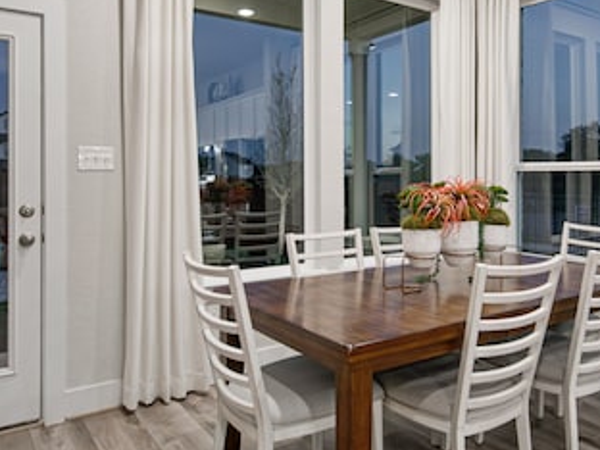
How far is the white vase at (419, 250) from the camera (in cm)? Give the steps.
Opposite edges: (402, 245), (441, 245)
Physical size ~ 17.5 cm
Apparent size = 441 - 402 = 39 px
Focal length ~ 570 px
Distance from the camera = focal length * physical size / apparent size = 570 * 17.5 / 39 = 255.8 cm
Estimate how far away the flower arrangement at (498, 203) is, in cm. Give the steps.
Opposite edges: (496, 184), (496, 225)
Physical size ~ 20.1 cm
Apparent size = 225 - 184 = 41 px
Distance from the camera = focal length * physical size / apparent size = 570 * 20.1 / 41 = 279.4 cm
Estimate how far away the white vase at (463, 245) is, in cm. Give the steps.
Opposite edges: (460, 221), (460, 265)
Physical size ~ 20.1 cm
Apparent size = 265 - 221 = 44 px
Distance from the camera = focal length * physical size / apparent size = 570 * 20.1 / 44 = 260.4 cm
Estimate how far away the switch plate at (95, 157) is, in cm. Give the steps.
Opposite edges: (76, 159), (115, 159)
Physical size ~ 20.4 cm
Apparent size = 115 - 76 = 39 px
Distance from the camera = focal length * physical size / apparent size = 570 * 20.4 / 39 = 298.2 cm
